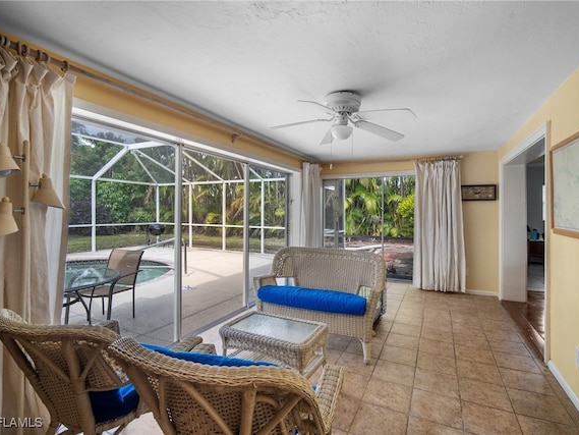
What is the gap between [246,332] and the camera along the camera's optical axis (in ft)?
6.84

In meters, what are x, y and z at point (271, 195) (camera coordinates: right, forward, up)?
(-0.29, 4.64, 0.36)

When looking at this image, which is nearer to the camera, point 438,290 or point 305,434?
point 305,434

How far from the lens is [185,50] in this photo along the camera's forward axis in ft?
5.80

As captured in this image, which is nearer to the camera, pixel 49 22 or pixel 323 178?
pixel 49 22

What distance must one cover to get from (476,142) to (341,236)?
278cm

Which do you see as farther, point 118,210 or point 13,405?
point 118,210

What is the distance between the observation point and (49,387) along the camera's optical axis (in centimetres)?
120

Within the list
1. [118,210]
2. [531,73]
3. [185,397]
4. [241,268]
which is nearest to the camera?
[185,397]

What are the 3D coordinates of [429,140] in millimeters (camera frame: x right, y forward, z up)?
(1884, 3756, 1034)

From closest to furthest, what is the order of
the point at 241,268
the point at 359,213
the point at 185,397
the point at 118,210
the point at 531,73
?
the point at 185,397, the point at 531,73, the point at 118,210, the point at 241,268, the point at 359,213

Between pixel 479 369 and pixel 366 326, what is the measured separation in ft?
3.20

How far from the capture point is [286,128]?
3.39m

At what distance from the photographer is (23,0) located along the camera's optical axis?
1387 mm

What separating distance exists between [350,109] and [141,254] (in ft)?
7.51

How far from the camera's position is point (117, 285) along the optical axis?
259cm

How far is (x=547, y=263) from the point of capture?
232 cm

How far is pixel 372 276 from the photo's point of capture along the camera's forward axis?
2.99 meters

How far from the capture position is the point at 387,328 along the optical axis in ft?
10.5

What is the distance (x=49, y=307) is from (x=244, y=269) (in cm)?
234

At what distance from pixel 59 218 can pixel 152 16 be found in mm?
1264

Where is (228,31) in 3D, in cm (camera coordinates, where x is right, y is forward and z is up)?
(-33, 157, 102)

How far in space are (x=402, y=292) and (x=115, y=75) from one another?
4538 mm
